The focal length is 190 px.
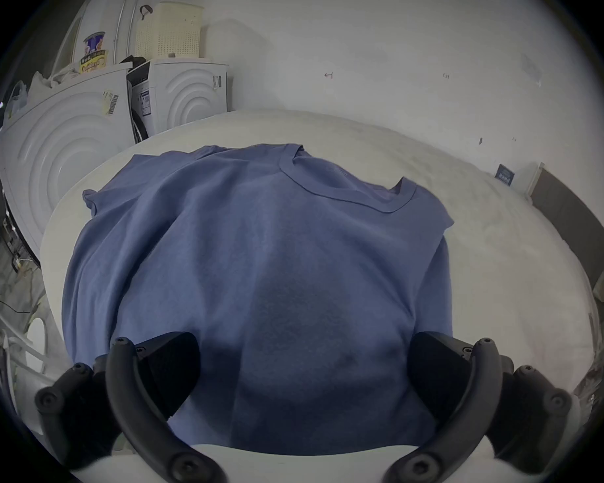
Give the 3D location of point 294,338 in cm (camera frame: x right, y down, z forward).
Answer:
(-0.5, 6.1, 10.7)

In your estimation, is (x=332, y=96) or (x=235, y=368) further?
(x=332, y=96)

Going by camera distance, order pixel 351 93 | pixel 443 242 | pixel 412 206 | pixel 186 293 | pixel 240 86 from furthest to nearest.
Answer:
pixel 240 86, pixel 351 93, pixel 412 206, pixel 443 242, pixel 186 293

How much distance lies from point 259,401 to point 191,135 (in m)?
0.516

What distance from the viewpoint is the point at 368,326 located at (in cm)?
11.7

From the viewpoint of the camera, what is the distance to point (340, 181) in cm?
23.5

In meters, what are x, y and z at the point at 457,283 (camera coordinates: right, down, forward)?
(0.132, 0.035, 0.120)

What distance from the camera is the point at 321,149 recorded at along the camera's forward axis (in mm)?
298

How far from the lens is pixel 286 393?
0.085m

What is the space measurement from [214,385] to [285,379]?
0.147ft

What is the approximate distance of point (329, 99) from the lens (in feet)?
2.800

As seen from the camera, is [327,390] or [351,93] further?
[351,93]

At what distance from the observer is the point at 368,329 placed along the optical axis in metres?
0.115

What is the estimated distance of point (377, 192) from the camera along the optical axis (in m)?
0.237

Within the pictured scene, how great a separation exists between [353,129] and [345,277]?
0.551 m

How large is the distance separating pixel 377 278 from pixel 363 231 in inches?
1.95

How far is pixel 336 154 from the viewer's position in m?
0.289

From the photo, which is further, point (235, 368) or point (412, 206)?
point (412, 206)

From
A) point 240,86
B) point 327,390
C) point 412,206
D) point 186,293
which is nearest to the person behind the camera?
point 327,390

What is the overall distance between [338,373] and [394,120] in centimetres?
115.2

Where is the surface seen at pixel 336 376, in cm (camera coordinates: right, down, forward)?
(2.1, 8.2, 9.3)

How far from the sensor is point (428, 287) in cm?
14.3

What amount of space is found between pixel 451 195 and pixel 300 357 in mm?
334
